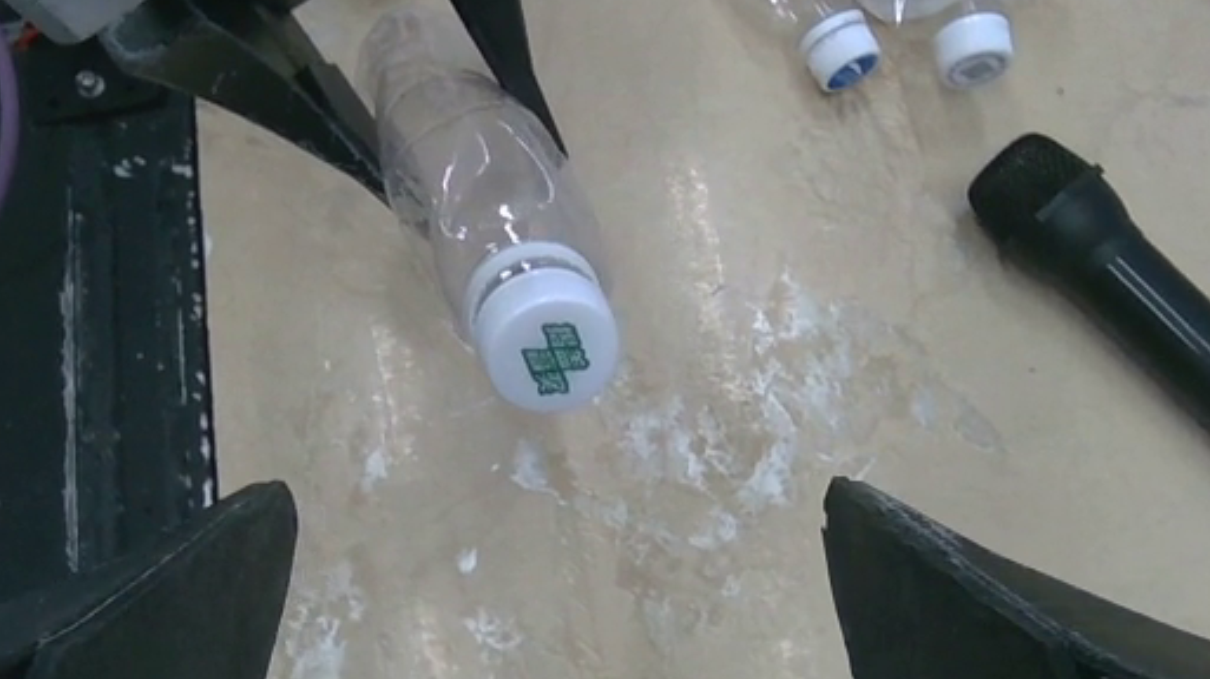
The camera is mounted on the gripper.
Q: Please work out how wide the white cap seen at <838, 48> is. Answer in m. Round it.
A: roughly 0.03 m
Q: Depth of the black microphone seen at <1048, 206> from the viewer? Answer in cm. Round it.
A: roughly 37 cm
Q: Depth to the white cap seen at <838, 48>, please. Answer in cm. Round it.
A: roughly 41 cm
